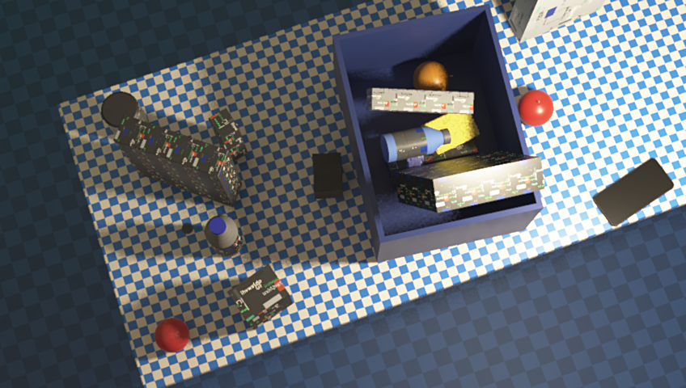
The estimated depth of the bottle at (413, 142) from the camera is 1.98m.
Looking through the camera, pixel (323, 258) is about 2.14m away.
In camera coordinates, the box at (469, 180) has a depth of 1.86m.
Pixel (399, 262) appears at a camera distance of 2.14m.
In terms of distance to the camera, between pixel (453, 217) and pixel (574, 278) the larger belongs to pixel (574, 278).
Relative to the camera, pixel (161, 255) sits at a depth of 2.14m.
